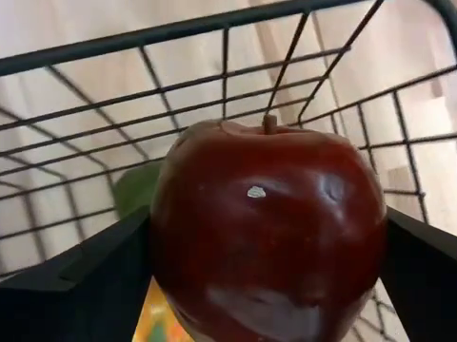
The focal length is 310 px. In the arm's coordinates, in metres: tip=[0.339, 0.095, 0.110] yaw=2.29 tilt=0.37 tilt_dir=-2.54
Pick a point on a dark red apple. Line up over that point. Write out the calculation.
Dark red apple: pixel (266, 223)
Spot straight below the gripper: (271, 221)
Error right in the image ≈ -0.007 m
Error up in the image ≈ 0.005 m
Image right, in the arm's axes = (cos(yaw), sin(yaw)) = (cos(2.29), sin(2.29)) = (-0.659, 0.752)
Image up, in the arm's axes = (-sin(yaw), cos(yaw)) = (-0.752, -0.659)
Move = error right * image right + error up * image up = -0.007 * (-0.659, 0.752) + 0.005 * (-0.752, -0.659) = (0.001, -0.009) m
Goal = tip + move = (0.339, 0.095) + (0.001, -0.009) = (0.340, 0.086) m
Distance to move = sqrt(0.001^2 + (-0.009)^2) = 0.009 m
Lined up before moving (within 0.02 m)? 0.009 < 0.02, so yes
